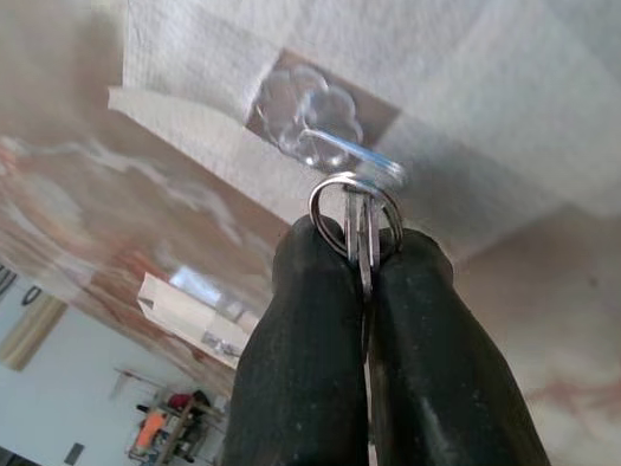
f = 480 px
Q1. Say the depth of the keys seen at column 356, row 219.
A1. ~9.5 cm

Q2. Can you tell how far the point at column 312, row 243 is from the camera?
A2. ~9.2 cm

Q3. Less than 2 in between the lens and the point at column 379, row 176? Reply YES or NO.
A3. NO

